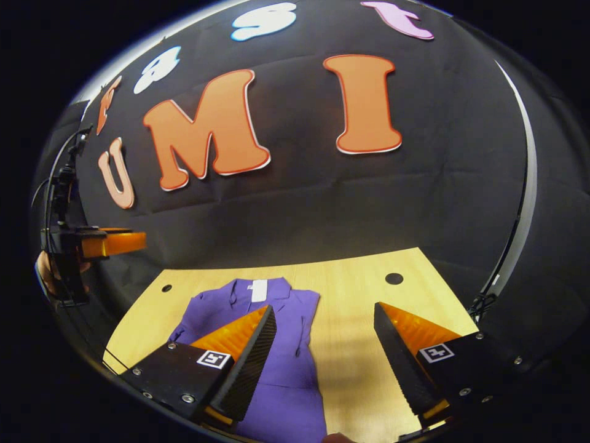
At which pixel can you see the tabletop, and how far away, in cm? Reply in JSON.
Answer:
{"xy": [353, 283], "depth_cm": 51.3}

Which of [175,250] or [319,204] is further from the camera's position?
[175,250]

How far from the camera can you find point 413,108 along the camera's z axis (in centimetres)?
33.9

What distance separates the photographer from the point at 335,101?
35.8cm

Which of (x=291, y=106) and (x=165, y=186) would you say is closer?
(x=291, y=106)

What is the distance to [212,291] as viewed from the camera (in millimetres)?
553

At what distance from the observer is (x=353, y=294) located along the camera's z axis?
0.469 m

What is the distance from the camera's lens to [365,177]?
46.4cm

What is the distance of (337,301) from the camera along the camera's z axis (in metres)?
0.456

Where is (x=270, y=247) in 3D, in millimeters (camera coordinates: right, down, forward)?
(-80, 94, 621)

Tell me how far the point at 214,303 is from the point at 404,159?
68.5 cm

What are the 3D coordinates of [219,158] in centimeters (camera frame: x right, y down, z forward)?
(-19.0, -17.7, 44.4)

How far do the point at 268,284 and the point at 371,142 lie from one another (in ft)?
1.728

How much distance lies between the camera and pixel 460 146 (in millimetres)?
364

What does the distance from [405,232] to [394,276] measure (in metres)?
0.168

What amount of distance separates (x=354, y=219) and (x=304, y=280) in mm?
254

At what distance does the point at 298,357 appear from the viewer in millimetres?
293

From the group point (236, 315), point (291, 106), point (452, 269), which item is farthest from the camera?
point (452, 269)
